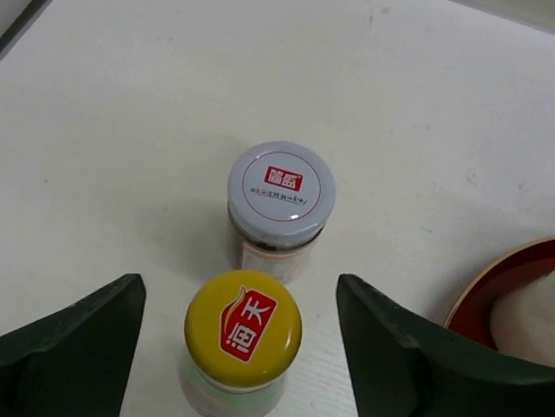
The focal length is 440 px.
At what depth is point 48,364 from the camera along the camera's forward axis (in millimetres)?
80

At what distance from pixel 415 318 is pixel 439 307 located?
9.77 inches

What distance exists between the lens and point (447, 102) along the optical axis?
0.42m

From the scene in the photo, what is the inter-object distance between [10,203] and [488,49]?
1.512 feet

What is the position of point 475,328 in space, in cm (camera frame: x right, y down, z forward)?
(14.3, 8.7, 32.1)

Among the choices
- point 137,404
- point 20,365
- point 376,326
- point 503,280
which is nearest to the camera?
point 20,365

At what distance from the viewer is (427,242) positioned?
0.35 meters

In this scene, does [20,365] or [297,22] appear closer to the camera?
[20,365]

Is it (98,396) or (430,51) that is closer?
(98,396)

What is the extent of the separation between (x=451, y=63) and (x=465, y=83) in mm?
25

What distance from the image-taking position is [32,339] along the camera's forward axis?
0.278 ft

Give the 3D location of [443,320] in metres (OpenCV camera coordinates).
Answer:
(0.121, 0.082, 0.324)

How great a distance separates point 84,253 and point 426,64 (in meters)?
0.35

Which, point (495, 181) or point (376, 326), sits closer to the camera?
point (376, 326)

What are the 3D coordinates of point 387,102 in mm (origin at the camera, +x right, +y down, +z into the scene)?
(99, -96, 411)

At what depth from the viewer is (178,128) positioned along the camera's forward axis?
374 millimetres

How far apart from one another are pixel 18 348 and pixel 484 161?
1.294ft

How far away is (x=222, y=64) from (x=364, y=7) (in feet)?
0.55

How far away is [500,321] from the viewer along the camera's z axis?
0.31 meters

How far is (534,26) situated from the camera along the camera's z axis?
48.4 cm

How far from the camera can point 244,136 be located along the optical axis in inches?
14.87

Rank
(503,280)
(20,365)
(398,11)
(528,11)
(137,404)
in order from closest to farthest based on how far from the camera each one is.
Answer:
(20,365), (137,404), (503,280), (398,11), (528,11)

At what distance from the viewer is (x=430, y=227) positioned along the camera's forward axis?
35.8cm
